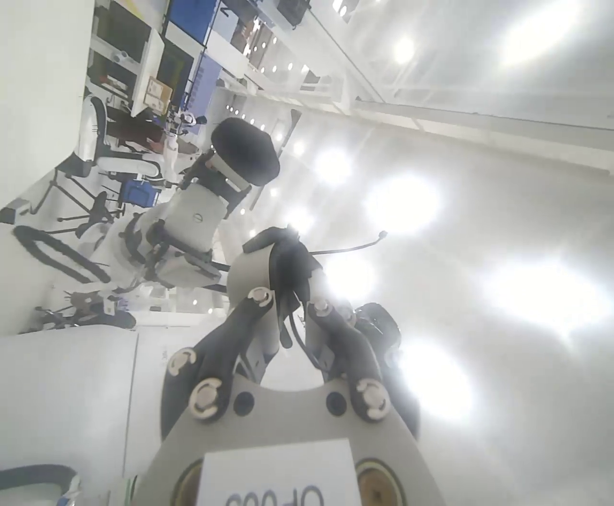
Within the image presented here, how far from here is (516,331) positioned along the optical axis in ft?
8.010

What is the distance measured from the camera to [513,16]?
105.02 inches

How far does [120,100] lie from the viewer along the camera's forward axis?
2.424m

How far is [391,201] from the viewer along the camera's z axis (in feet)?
13.256

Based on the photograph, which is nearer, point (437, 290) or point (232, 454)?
point (232, 454)

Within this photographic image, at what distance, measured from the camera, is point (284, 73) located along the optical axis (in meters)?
5.820

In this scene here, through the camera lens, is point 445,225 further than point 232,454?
Yes

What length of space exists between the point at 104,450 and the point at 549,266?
3581 mm

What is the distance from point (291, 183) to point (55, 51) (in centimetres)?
594.8

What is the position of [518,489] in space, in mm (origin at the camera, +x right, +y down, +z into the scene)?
(2399, 2565, 2294)

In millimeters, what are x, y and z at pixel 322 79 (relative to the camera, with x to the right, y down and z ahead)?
(635, -4065, 5072)

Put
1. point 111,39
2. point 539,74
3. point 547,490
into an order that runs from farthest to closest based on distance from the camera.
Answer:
point 539,74, point 547,490, point 111,39

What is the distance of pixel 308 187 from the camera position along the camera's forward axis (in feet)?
18.649

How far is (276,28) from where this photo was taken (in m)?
4.145

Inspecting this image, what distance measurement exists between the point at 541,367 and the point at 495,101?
3.188m

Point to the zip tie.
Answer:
(350,249)

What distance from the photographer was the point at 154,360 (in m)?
0.353

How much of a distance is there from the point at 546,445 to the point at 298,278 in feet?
12.516
